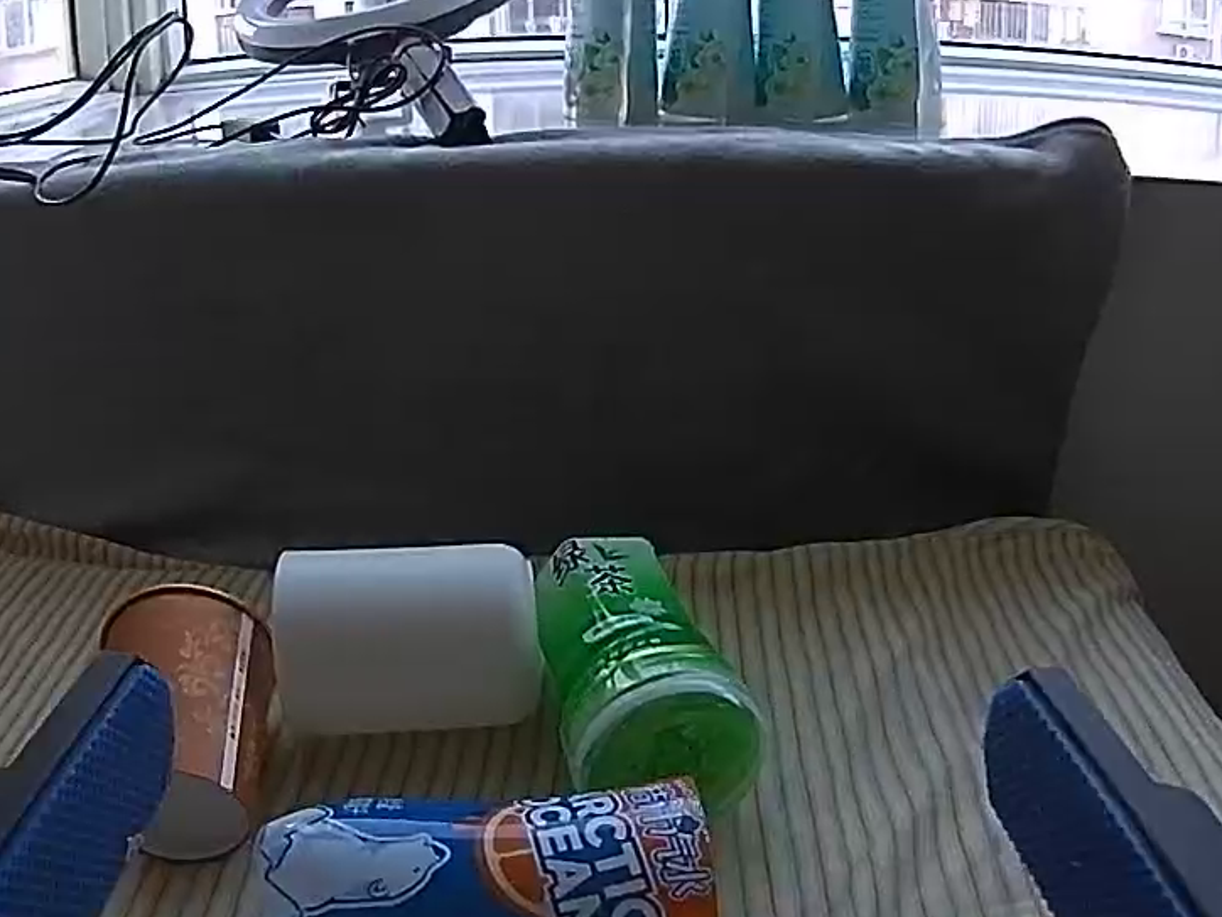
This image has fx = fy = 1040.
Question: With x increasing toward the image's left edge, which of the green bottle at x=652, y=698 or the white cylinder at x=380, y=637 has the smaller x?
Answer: The green bottle

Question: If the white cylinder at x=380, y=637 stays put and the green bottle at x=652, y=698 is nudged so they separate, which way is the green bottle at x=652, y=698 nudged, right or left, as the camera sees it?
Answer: Right

